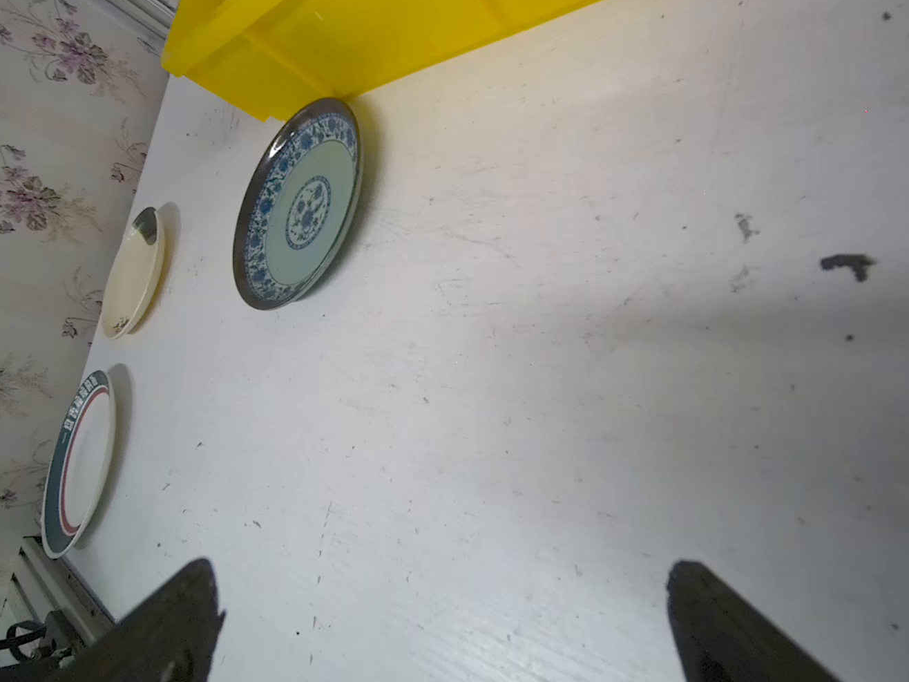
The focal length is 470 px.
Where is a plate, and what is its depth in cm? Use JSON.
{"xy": [302, 191], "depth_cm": 35.6}
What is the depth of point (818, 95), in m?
0.16
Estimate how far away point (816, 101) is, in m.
0.16
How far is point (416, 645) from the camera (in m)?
0.20
